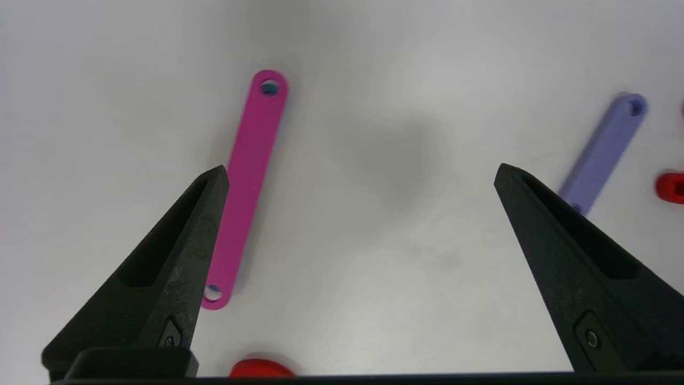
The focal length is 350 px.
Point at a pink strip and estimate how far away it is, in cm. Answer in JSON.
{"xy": [264, 106], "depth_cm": 18.1}
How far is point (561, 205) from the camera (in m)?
0.093
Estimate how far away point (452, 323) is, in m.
0.207
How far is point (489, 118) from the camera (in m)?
0.204
